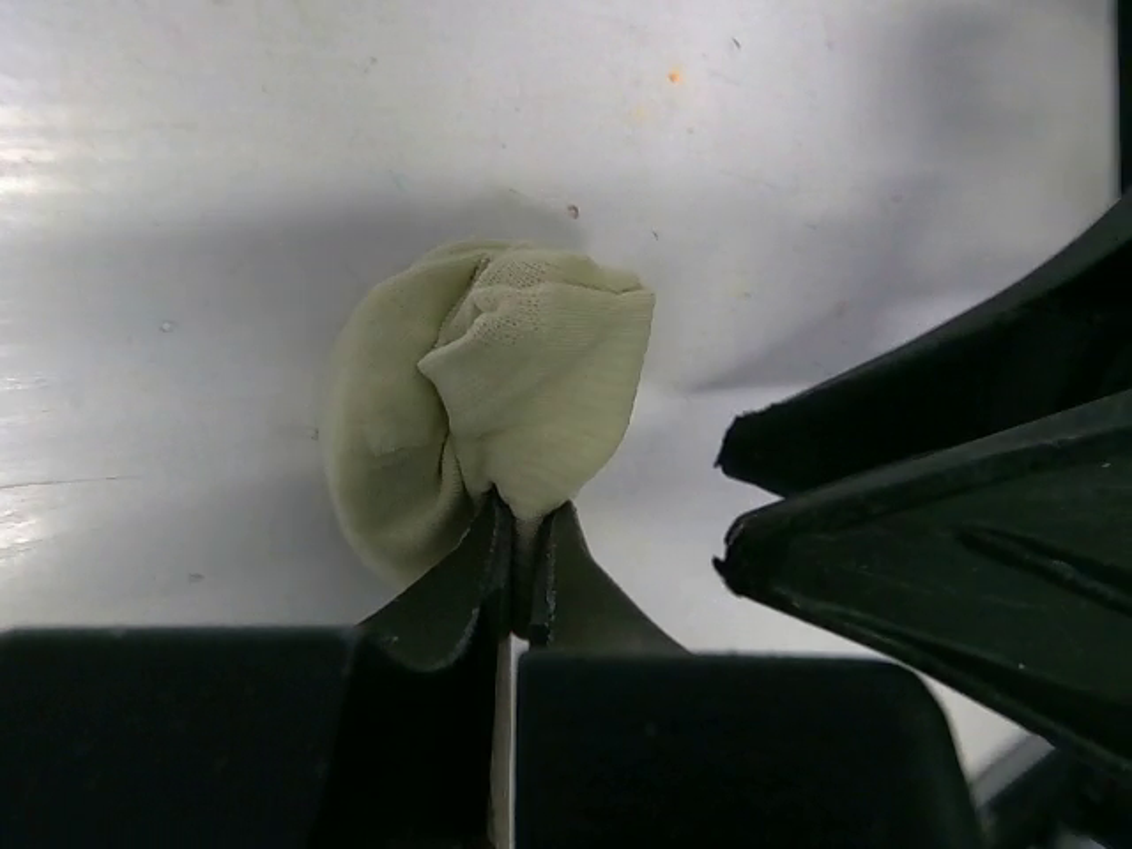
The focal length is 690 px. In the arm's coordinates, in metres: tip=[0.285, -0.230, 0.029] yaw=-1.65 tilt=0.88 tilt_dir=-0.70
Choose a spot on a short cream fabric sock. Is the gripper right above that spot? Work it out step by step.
Short cream fabric sock: at (496, 398)
Spot straight below the gripper: (492, 489)
Gap right in the picture ≈ -0.015 m
Gap up in the picture ≈ 0.028 m
Picture right, in the arm's axes = (cos(yaw), sin(yaw)) = (cos(-1.65), sin(-1.65)) = (-0.079, -0.997)
Picture up, in the arm's axes = (-sin(yaw), cos(yaw)) = (0.997, -0.079)
Move = gap right × picture right + gap up × picture up = -0.015 × (-0.079, -0.997) + 0.028 × (0.997, -0.079) = (0.029, 0.013) m
Goal = tip + move = (0.285, -0.230) + (0.029, 0.013) = (0.314, -0.217) m
Length of the move = √(0.029² + 0.013²) = 0.032 m
Lined up (within 0.02 m)? 0.032 ≥ 0.02, so no
